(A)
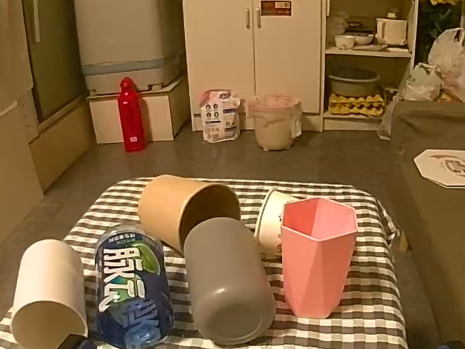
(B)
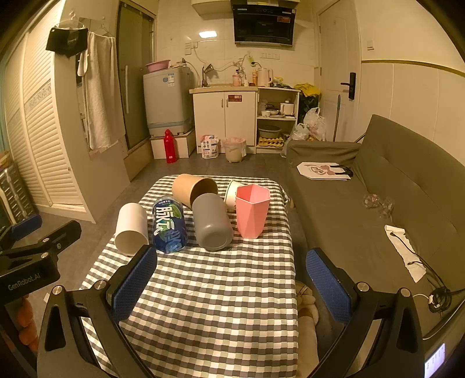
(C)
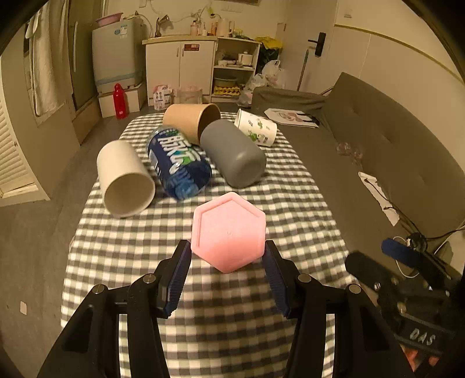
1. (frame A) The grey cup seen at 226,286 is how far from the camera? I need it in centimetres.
30.7
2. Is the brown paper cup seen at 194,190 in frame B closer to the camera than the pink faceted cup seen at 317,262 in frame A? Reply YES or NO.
NO
